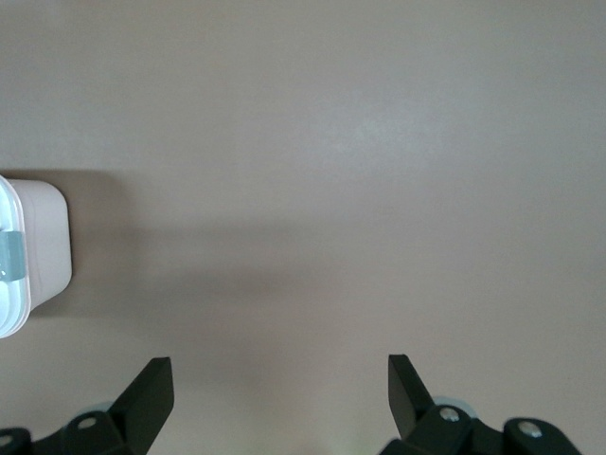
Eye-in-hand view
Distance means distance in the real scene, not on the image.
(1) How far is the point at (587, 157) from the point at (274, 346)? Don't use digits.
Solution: Sixty centimetres
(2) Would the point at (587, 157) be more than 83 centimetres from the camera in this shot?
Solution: No
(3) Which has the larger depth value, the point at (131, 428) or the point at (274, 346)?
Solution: The point at (274, 346)
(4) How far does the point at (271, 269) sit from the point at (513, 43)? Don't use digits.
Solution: Fifty-two centimetres
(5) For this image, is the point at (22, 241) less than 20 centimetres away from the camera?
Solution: No
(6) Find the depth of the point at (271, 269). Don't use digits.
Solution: Sixty-two centimetres
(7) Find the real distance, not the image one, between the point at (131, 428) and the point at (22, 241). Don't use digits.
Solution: Forty-nine centimetres
